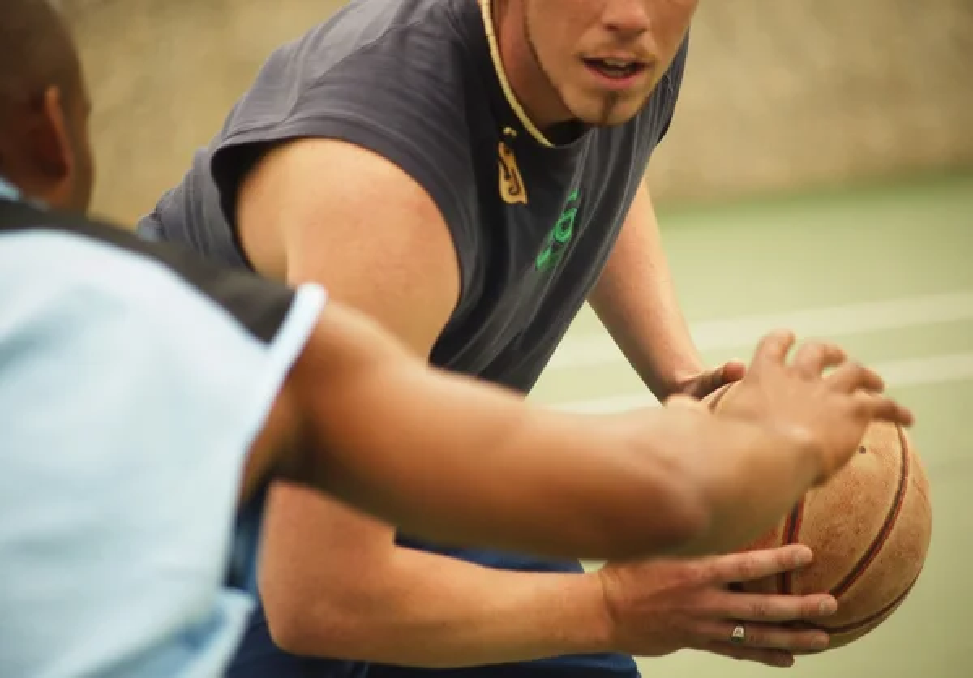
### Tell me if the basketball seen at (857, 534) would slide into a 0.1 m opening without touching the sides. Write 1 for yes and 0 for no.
0

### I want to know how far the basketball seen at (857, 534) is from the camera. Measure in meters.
1.8

